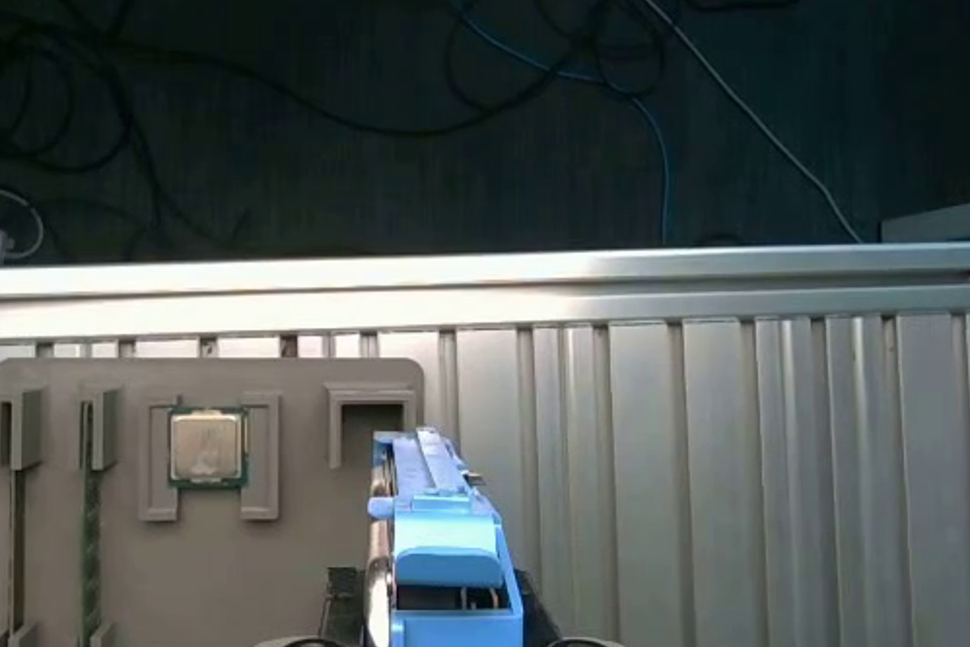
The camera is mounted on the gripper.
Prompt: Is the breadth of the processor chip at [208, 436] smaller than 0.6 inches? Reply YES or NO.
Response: NO.

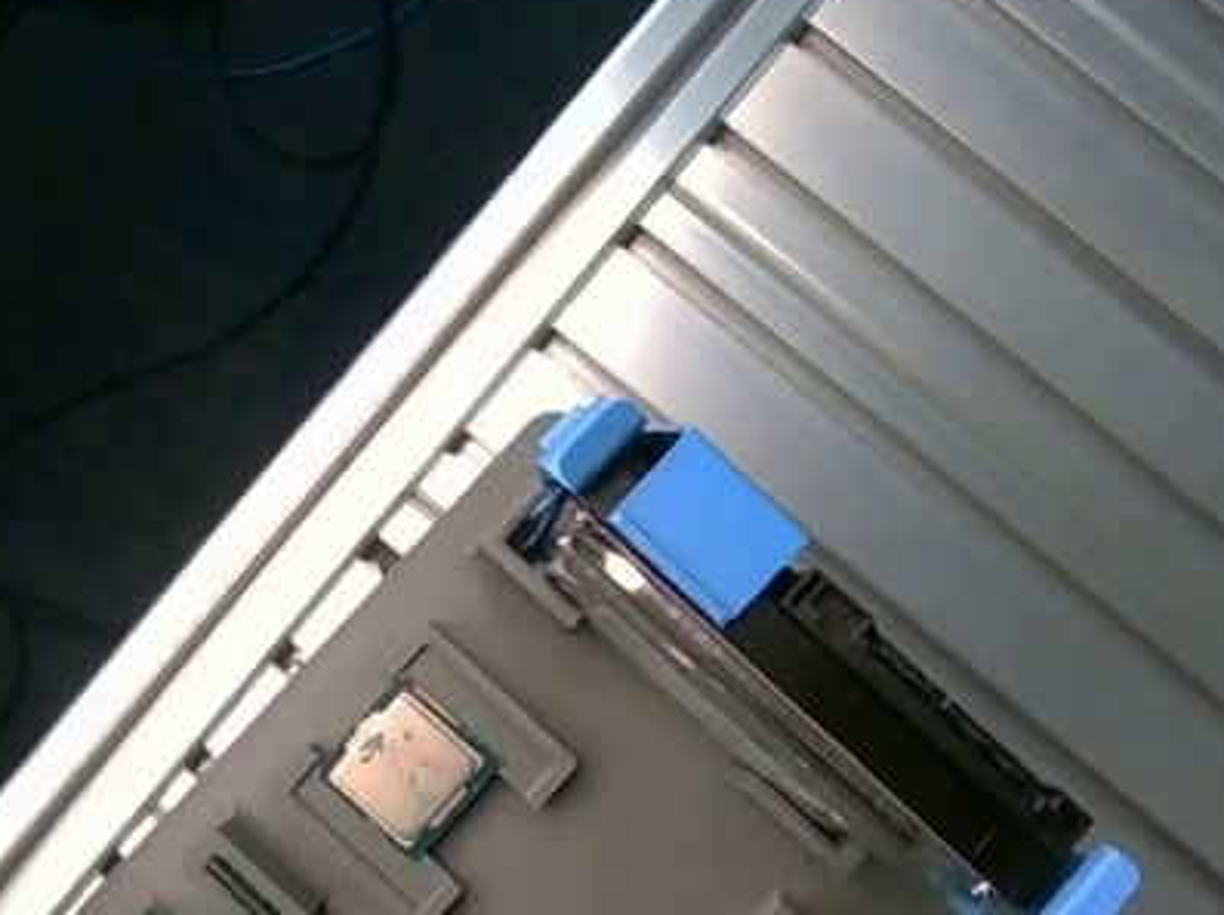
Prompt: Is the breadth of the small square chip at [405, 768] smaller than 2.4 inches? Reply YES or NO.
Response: YES.

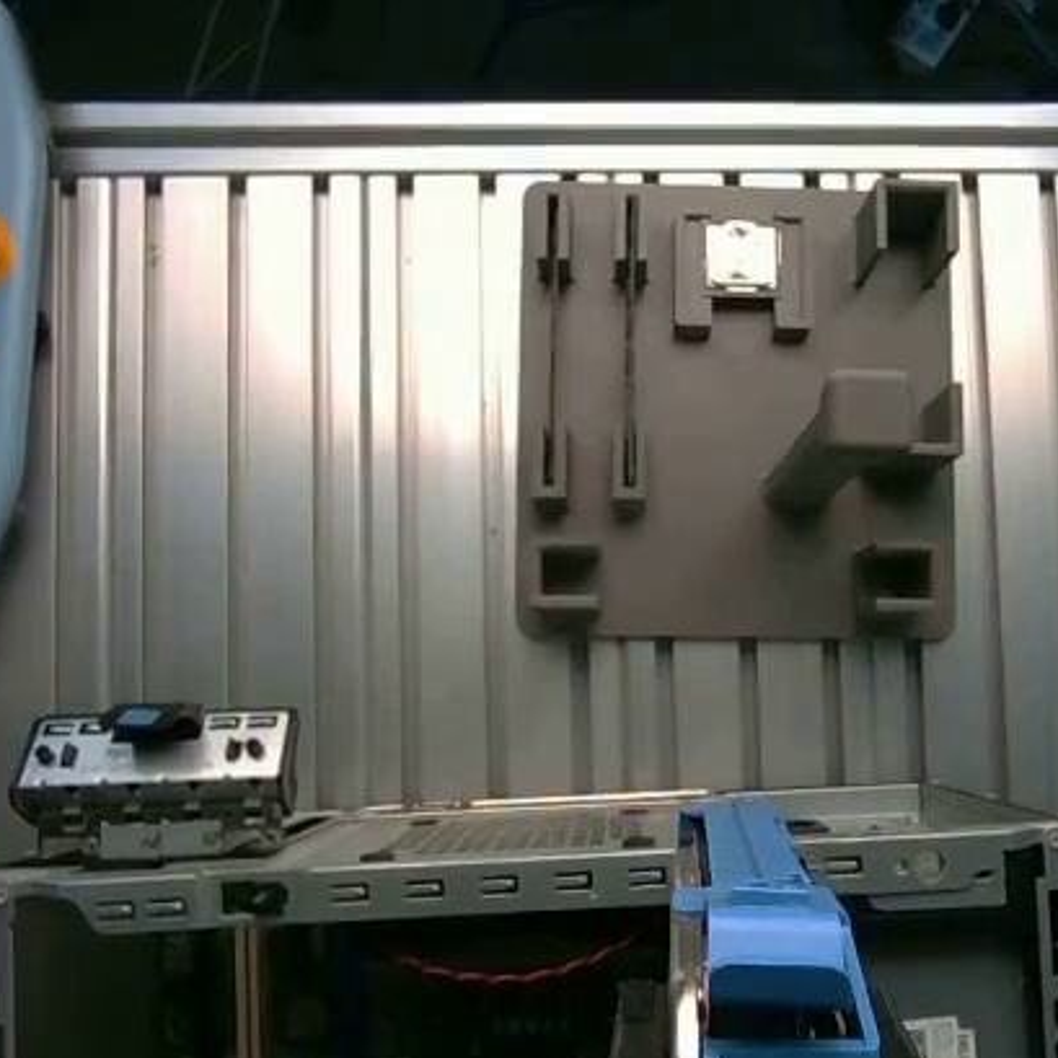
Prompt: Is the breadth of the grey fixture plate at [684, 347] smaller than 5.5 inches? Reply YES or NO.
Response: NO.

